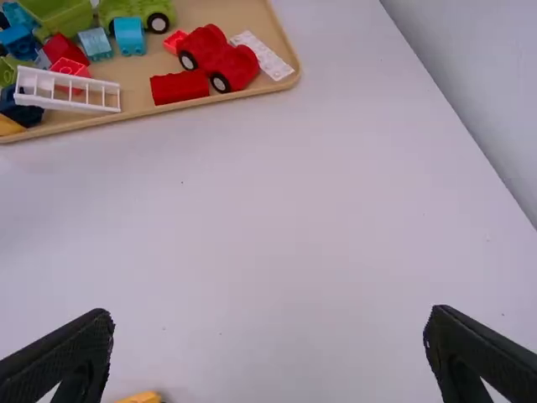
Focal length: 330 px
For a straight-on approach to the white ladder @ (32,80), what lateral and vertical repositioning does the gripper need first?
Left 0.248 meters / up 0.042 meters.
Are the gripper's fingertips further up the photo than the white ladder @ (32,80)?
No.
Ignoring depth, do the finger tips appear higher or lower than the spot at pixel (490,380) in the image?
Higher.
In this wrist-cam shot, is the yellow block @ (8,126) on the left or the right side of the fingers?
Left.
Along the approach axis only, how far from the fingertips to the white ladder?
0.289 meters.
